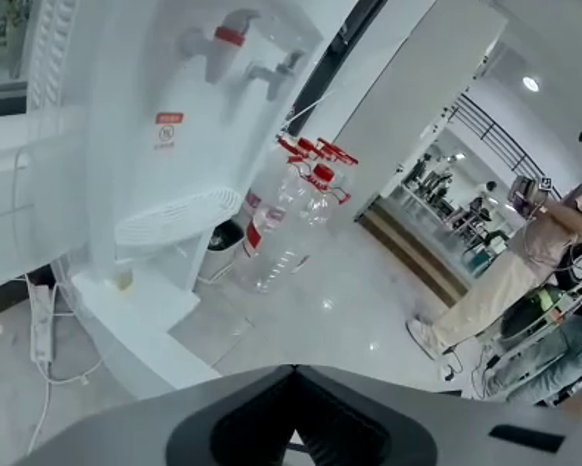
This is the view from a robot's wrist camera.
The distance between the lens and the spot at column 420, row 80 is 105.3 cm.
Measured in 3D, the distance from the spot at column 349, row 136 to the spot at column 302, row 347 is 124.3 cm.
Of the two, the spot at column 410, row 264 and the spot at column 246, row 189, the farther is the spot at column 410, row 264.
